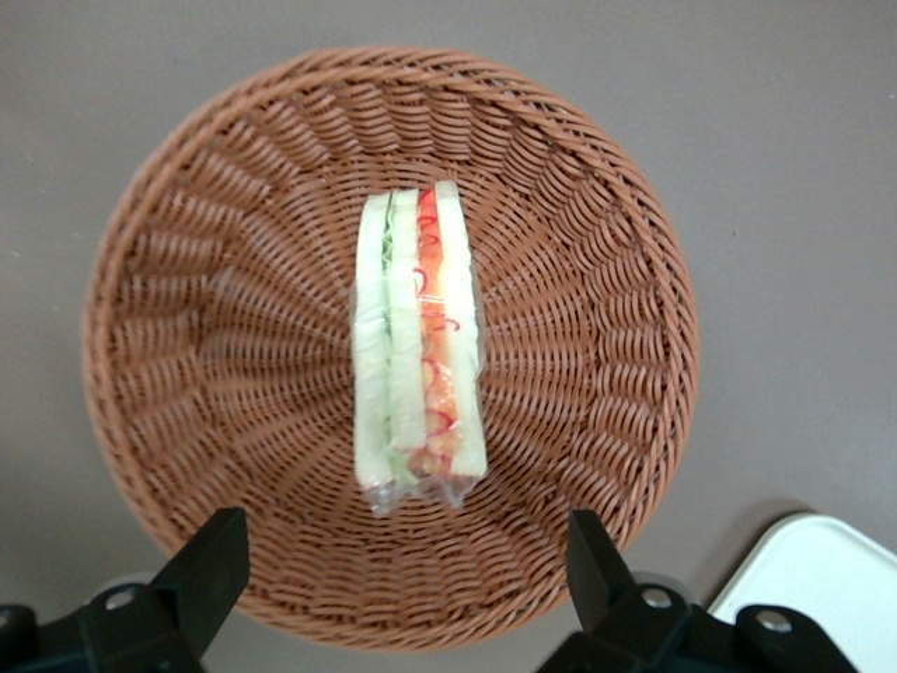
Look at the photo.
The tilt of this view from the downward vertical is 6 deg.
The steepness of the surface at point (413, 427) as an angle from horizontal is 23 deg.
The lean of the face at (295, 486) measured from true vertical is 87 deg.
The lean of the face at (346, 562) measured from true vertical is 36 deg.
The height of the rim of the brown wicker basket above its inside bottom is 0.046m.
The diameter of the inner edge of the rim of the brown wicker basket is 0.275m.
